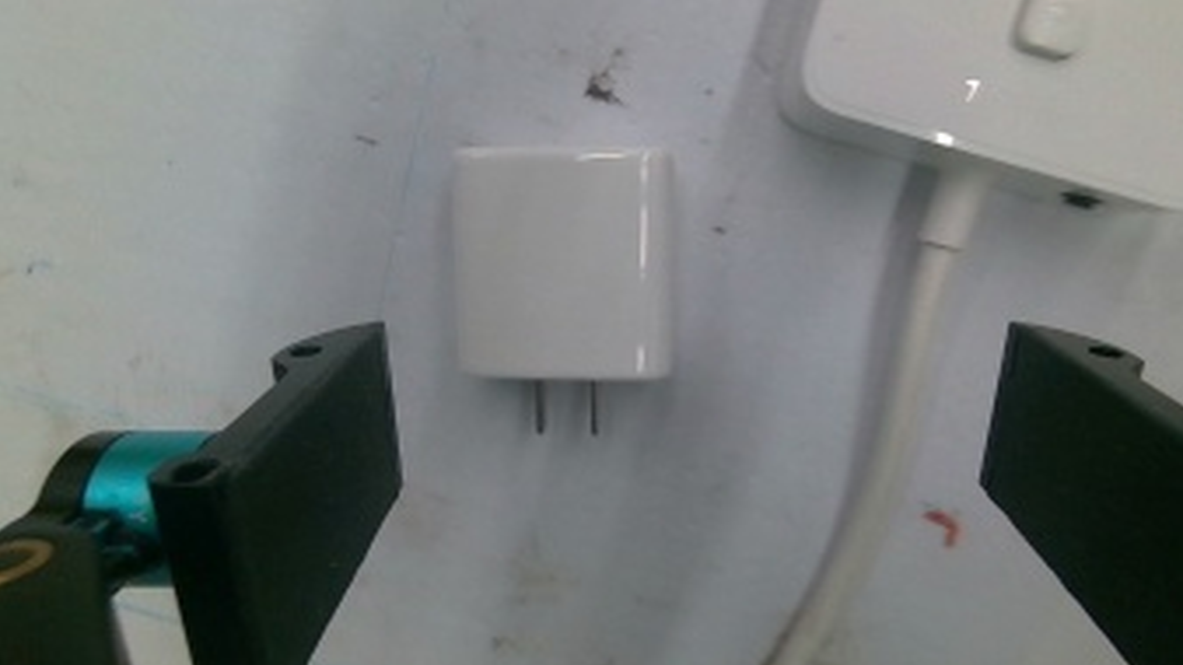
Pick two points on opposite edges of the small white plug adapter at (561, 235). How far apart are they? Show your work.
Actual size ≈ 4.8 cm
Opposite edges: (561, 152), (561, 379)
Size in pixels = 379 - 152 = 227 px
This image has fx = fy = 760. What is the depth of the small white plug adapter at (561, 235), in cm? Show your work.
Distance from the camera = focal length · actual size / size in pixels = 760 · 4.8 / 227 = 16.1 cm
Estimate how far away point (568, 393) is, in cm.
19.3
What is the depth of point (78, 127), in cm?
18.9
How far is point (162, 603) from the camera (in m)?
0.213
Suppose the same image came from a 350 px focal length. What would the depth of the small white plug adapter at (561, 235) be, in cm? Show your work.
Distance from the camera = focal length · actual size / size in pixels = 350 · 4.8 / 227 = 7.4 cm
